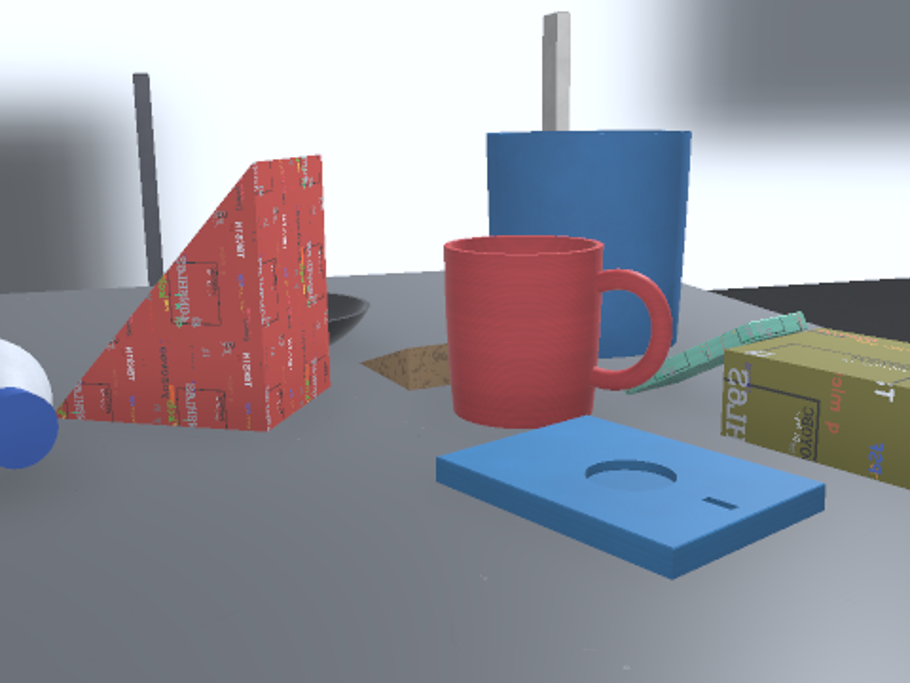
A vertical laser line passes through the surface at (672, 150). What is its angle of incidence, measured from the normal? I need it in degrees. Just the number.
89

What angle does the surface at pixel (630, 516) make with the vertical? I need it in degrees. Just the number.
90

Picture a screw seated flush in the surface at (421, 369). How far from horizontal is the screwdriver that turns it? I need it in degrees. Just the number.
0

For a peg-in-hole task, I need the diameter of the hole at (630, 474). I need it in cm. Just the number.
3.5

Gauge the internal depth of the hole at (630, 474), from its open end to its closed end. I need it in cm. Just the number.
0.4

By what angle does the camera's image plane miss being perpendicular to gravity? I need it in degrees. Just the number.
78

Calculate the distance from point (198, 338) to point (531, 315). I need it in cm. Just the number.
16.0

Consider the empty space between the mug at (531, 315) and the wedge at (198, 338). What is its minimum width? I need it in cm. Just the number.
7.4

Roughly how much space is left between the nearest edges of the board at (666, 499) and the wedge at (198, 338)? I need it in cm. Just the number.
10.9

